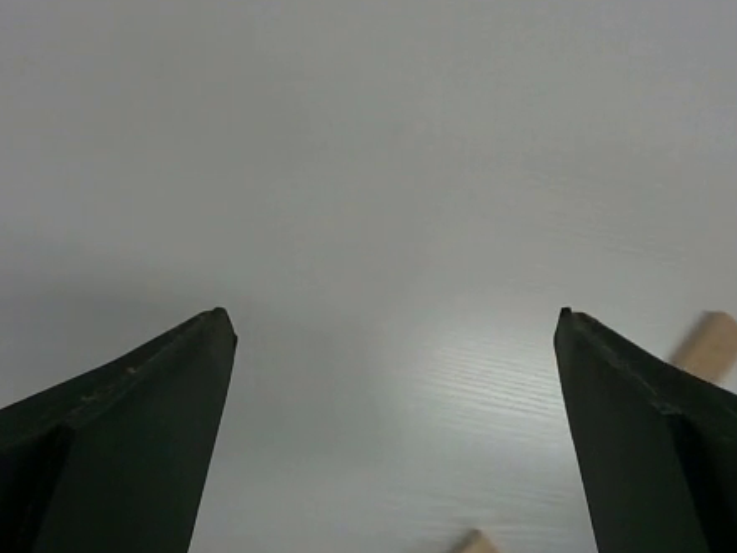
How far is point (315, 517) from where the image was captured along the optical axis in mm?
384

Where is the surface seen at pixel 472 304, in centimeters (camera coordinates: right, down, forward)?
(6.4, 1.7, 40.2)

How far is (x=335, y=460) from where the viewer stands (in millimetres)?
389

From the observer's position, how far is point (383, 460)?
389 millimetres

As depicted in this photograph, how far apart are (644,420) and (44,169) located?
1.322 feet

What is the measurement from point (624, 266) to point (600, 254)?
0.017 m

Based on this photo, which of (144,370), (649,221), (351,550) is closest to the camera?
(144,370)

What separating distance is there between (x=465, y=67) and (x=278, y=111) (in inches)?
4.93

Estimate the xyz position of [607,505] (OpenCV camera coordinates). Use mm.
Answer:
(40, 39, 109)

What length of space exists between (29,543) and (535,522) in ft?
1.173

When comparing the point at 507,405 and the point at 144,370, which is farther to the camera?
the point at 507,405

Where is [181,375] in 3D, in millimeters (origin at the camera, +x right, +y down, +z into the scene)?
(-33, 18, 121)

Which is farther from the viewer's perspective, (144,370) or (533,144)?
(533,144)

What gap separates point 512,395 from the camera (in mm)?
396

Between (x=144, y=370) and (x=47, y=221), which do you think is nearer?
(x=144, y=370)

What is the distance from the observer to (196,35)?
42.0cm

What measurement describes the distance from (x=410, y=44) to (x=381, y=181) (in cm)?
9.6

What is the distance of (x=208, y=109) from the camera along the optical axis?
414mm

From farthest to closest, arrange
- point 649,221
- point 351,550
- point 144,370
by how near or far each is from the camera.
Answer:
point 649,221 → point 351,550 → point 144,370

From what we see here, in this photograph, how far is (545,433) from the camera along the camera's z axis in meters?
0.393

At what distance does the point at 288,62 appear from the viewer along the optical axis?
16.51 inches

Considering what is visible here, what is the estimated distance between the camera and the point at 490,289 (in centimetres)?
40.4

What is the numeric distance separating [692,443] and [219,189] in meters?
0.365
